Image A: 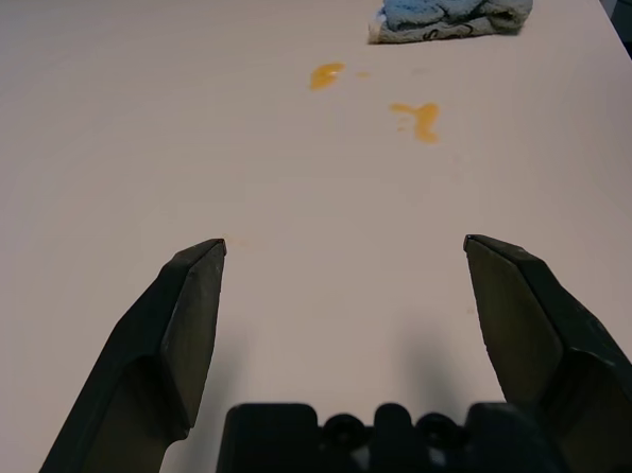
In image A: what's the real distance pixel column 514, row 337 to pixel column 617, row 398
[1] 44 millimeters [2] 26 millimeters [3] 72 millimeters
[2]
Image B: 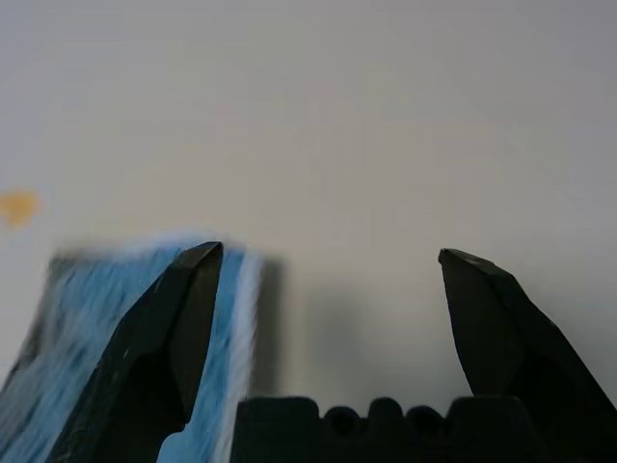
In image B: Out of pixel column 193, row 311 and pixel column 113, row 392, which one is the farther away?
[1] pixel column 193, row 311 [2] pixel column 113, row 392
[1]
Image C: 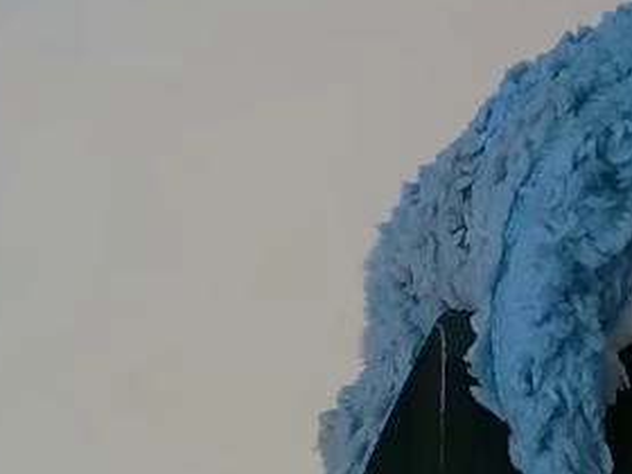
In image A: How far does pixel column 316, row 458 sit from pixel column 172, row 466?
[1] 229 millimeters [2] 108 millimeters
[2]
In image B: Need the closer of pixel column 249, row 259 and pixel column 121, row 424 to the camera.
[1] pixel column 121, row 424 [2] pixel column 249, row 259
[1]
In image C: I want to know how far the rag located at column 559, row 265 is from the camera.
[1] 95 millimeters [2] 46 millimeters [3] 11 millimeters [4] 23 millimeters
[1]
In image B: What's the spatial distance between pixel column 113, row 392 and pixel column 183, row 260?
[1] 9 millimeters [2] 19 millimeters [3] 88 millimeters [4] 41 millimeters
[4]
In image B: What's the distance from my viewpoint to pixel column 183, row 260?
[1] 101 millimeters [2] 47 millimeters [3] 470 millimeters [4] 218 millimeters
[1]
